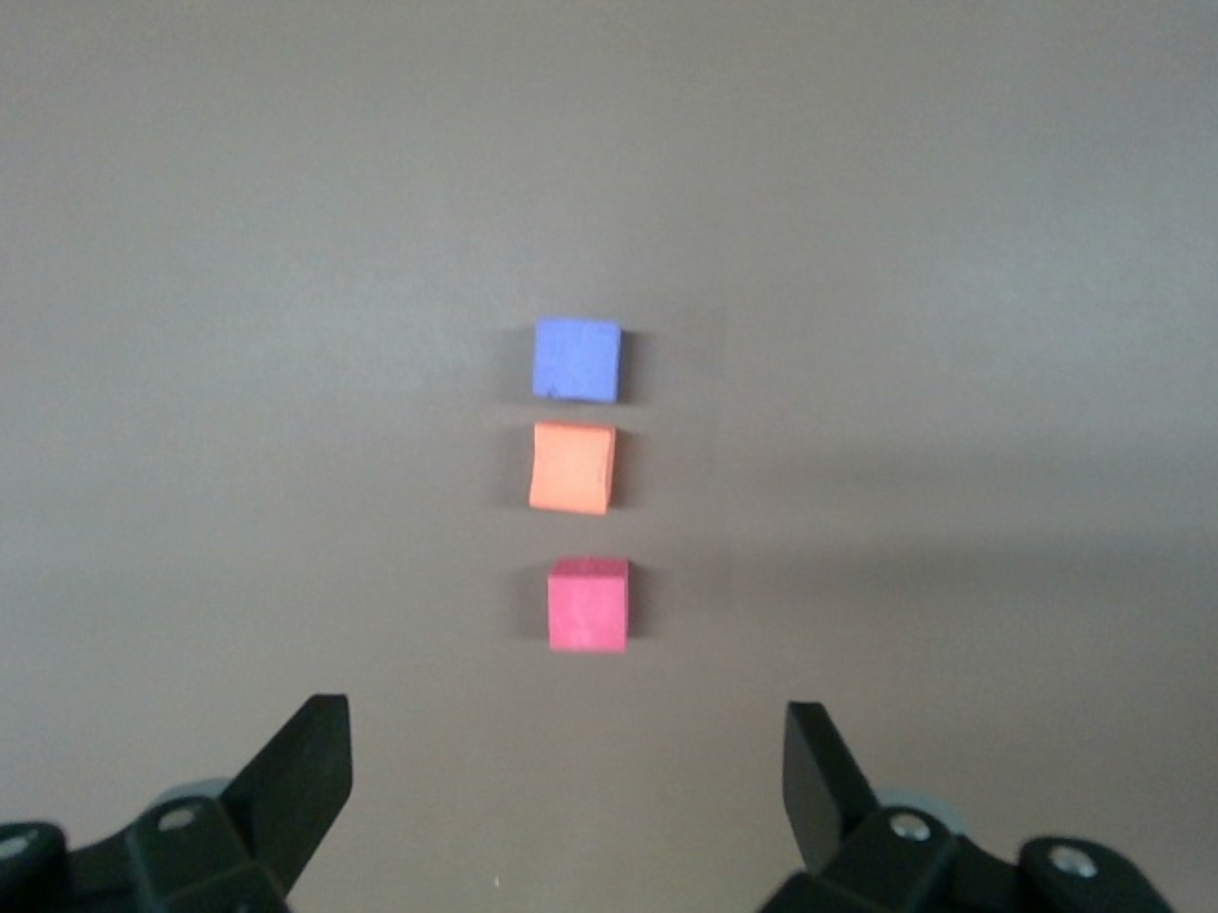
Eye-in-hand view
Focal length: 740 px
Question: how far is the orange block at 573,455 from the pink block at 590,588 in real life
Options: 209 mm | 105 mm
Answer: 105 mm

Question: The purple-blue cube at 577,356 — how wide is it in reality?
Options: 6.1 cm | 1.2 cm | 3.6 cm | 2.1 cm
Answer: 6.1 cm

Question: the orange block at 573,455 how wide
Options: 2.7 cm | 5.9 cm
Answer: 5.9 cm

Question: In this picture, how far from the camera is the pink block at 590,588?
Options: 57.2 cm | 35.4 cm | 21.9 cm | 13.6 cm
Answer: 57.2 cm

